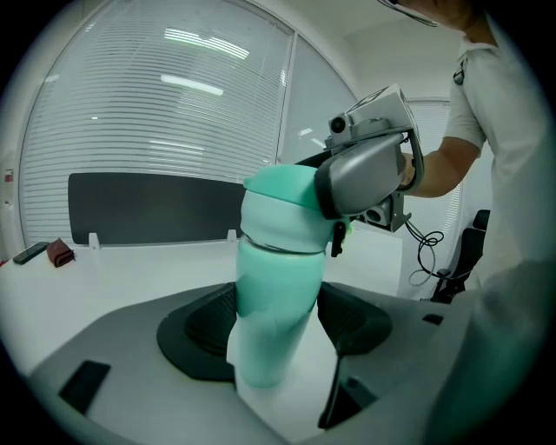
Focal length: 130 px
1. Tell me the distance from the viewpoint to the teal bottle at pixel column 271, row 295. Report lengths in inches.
2.6in
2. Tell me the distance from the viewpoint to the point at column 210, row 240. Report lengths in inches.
20.3in
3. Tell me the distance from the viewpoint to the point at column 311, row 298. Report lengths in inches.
2.9in
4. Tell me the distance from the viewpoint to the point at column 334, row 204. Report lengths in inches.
1.9in
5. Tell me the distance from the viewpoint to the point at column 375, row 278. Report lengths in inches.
14.6in
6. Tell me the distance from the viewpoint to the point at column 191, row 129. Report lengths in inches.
15.5in
